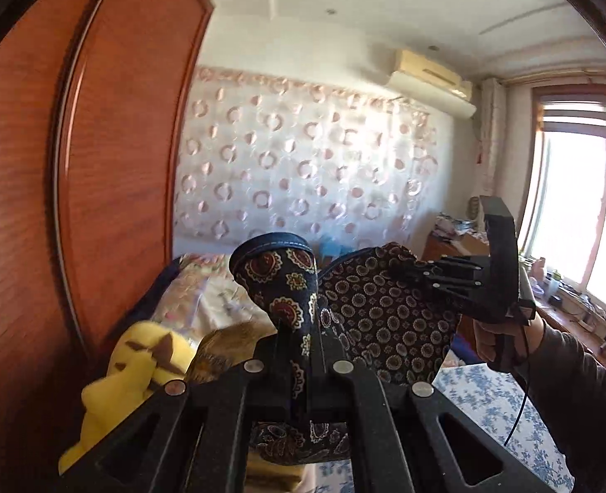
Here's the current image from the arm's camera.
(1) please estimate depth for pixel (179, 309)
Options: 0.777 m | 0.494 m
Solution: 0.777 m
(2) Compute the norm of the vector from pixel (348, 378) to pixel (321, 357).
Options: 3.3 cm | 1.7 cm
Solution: 1.7 cm
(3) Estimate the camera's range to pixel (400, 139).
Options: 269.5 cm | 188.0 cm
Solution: 188.0 cm
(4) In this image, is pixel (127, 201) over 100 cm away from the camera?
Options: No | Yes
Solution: No
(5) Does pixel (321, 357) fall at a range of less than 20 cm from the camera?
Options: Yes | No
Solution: Yes
